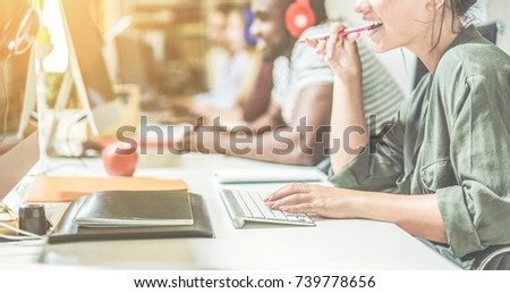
What's the depth to the white keyboard (m)?
=> 1.94
How far into the scene is the orange folder, counting from the camera (m)?
=> 2.17
Depth of point (359, 247) from the viewer (m)?
=> 1.80
